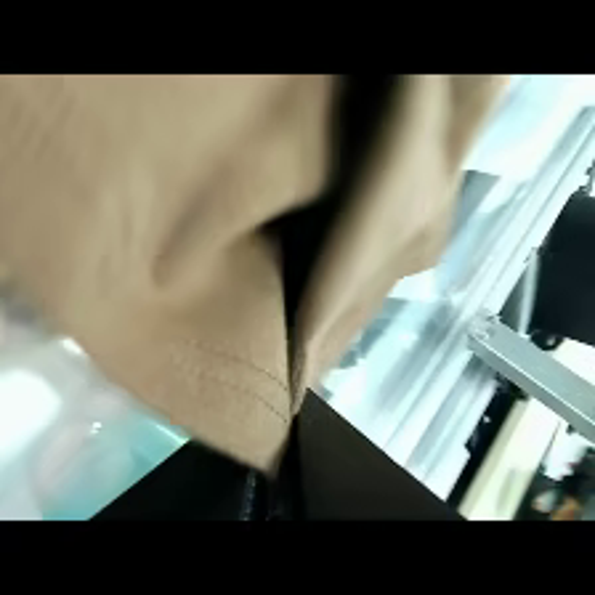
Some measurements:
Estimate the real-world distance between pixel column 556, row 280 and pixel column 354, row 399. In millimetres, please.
about 303 millimetres
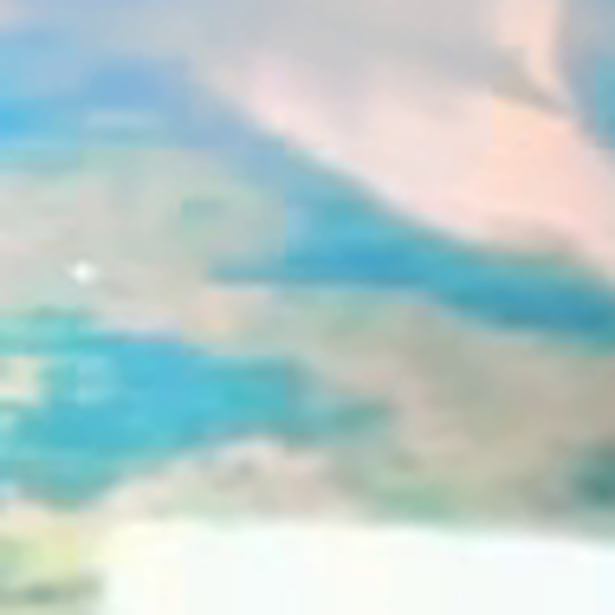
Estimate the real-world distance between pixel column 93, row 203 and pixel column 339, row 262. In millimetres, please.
about 73 millimetres
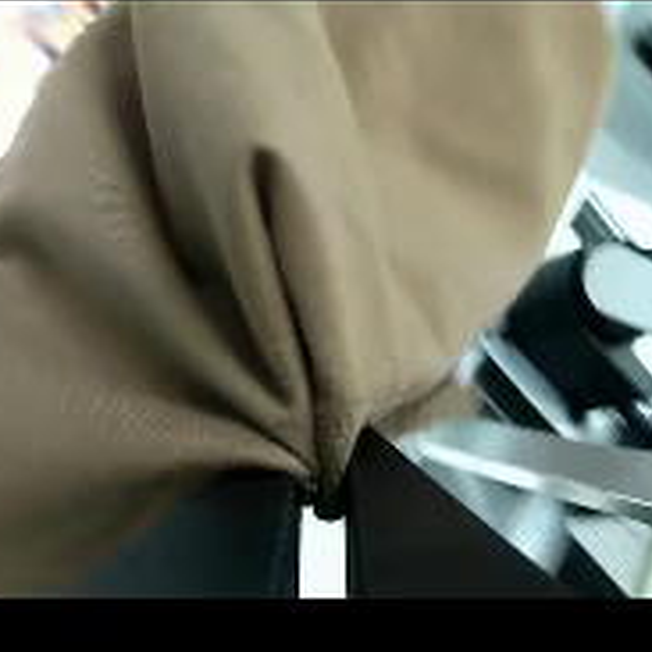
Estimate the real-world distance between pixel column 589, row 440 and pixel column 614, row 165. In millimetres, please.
about 319 millimetres
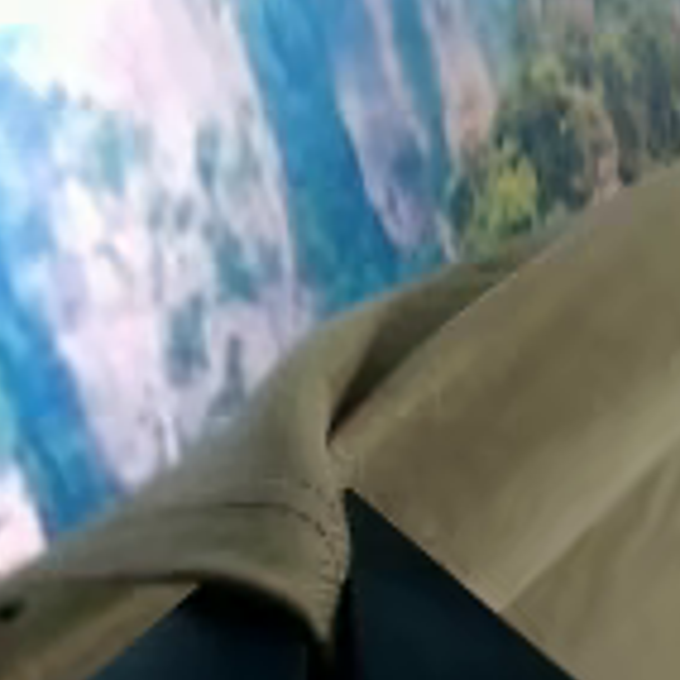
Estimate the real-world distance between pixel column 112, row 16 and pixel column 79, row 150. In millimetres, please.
about 33 millimetres
